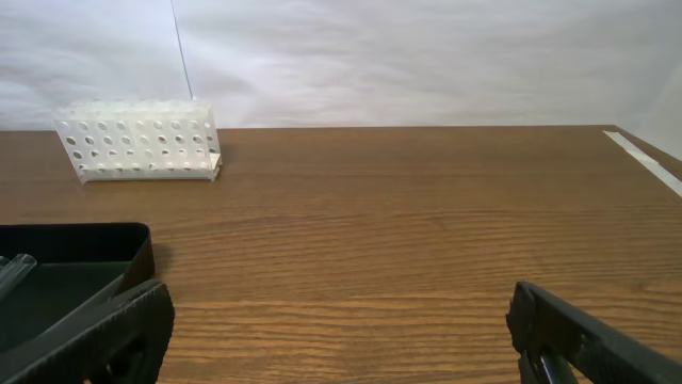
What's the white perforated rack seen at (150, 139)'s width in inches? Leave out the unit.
3.8
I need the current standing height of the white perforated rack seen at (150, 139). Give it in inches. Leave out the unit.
3.7
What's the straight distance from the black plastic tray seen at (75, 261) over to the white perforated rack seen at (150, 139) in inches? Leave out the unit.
6.7
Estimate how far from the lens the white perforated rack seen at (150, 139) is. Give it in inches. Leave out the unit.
17.0
